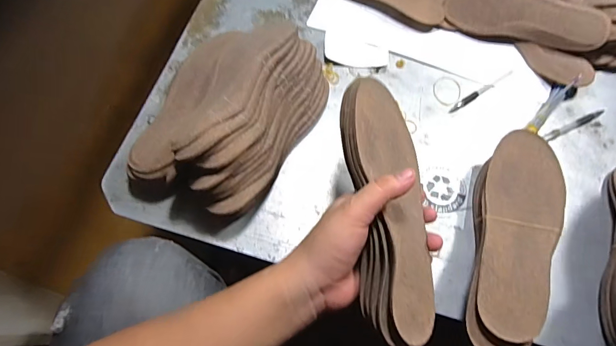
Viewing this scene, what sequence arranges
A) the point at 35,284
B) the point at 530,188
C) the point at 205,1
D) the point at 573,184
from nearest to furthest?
the point at 530,188
the point at 573,184
the point at 205,1
the point at 35,284

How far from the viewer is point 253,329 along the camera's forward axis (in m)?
0.333

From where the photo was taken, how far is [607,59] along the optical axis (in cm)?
57.3

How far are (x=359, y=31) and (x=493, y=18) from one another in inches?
8.12

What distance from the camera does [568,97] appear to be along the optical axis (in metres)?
0.584

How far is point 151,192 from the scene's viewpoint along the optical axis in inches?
20.24

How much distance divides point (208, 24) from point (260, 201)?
317mm

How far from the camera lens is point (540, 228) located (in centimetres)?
43.5

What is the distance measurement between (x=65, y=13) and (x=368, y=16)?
866 mm

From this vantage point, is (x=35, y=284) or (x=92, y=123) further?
(x=92, y=123)

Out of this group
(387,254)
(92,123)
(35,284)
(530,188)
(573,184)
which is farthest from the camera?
(92,123)

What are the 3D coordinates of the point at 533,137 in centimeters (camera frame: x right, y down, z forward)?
(29.4, -4.6, 48.5)

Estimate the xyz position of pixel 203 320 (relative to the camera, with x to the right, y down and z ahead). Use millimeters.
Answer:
(-91, 128, 335)

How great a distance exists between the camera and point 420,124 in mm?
559

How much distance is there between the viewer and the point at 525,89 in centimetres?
57.5

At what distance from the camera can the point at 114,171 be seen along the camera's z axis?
0.528 m

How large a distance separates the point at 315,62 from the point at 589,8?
16.10 inches

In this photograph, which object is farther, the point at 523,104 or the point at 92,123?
the point at 92,123

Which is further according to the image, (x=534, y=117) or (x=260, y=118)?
(x=534, y=117)

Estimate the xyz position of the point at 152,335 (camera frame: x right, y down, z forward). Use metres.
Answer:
(-0.133, 0.139, 0.331)

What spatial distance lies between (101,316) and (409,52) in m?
0.543

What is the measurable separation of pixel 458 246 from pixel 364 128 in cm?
22.8

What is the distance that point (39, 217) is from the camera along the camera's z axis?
39.55 inches
